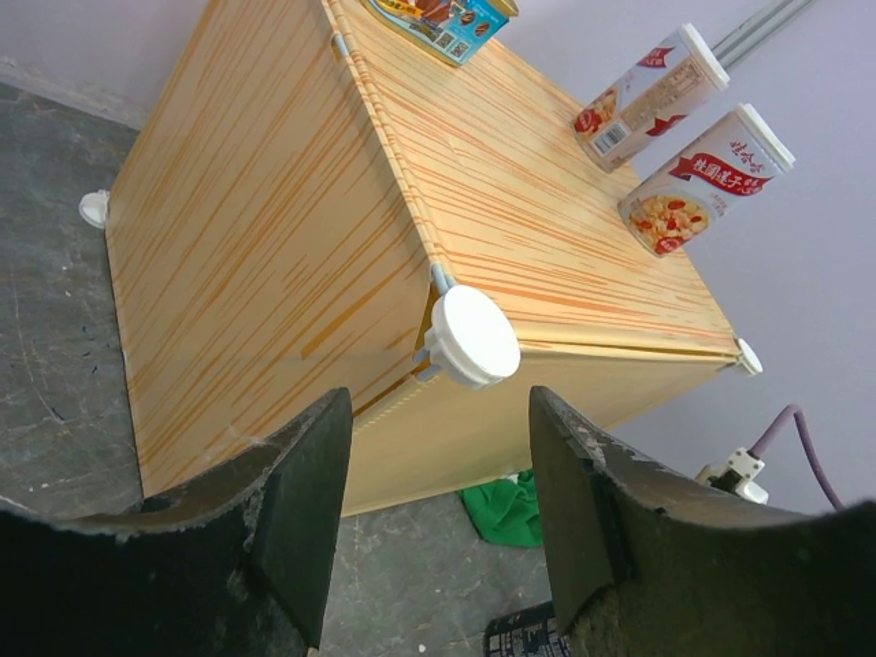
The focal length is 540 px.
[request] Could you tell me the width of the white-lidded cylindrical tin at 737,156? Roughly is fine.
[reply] roughly 61 mm
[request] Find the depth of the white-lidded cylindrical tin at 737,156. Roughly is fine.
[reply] roughly 402 mm
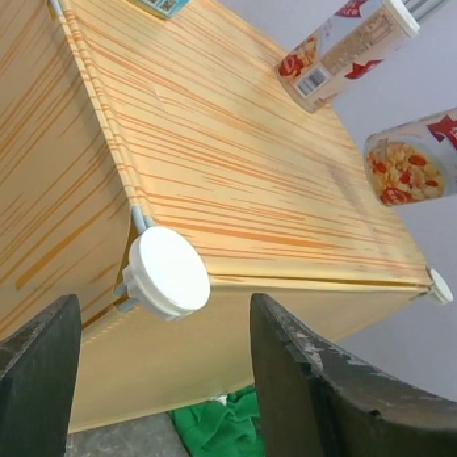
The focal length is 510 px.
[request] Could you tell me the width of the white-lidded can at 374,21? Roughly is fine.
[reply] roughly 63 mm
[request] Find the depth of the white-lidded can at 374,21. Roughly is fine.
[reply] roughly 456 mm
